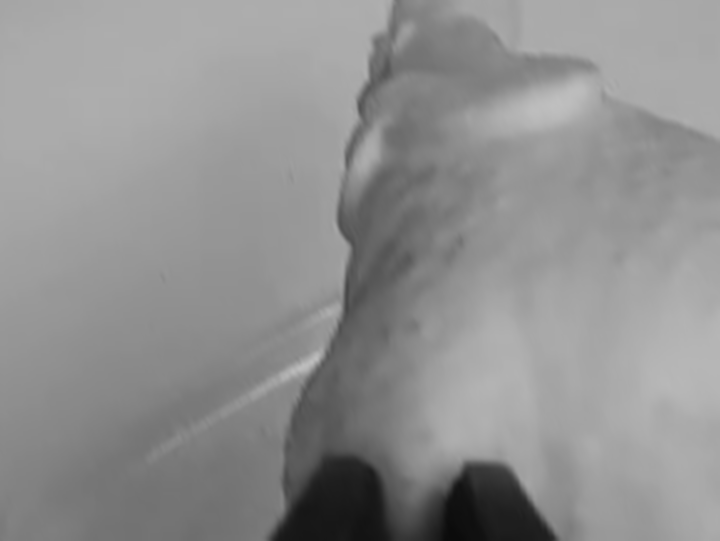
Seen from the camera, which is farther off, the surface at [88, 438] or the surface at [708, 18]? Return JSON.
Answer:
{"estimate": "surface at [708, 18]"}
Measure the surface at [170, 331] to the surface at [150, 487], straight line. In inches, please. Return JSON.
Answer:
{"estimate_in": 14.3}
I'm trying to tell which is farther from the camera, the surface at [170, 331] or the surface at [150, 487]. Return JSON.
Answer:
{"estimate": "surface at [170, 331]"}
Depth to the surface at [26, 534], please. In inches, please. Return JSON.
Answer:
{"estimate_in": 16.3}
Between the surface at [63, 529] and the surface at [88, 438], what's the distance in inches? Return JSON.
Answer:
{"estimate_in": 1.6}
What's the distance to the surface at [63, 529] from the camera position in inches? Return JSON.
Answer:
{"estimate_in": 16.1}
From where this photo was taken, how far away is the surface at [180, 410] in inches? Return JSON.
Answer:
{"estimate_in": 17.4}
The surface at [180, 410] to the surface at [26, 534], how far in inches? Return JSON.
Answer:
{"estimate_in": 2.6}
